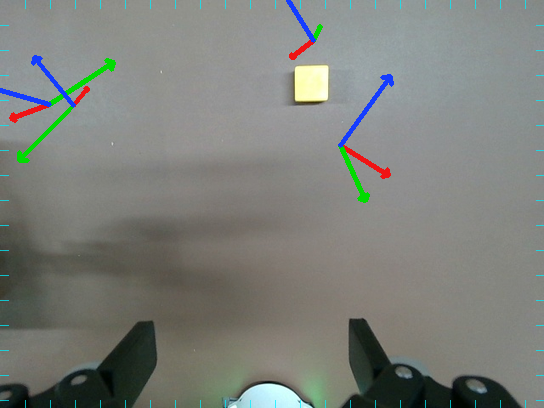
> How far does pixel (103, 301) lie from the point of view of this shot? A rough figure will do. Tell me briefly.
0.67 metres or so.
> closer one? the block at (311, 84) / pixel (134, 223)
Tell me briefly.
The block at (311, 84).
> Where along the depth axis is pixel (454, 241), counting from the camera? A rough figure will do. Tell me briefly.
Around 0.59 metres.
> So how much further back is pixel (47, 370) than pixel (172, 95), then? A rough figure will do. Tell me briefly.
By about 0.17 metres.
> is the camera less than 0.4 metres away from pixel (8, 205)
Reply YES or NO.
NO.
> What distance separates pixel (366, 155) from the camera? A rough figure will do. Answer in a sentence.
That's 0.56 metres.
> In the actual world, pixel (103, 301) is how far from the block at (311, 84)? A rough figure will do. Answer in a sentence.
I'd say 0.58 metres.
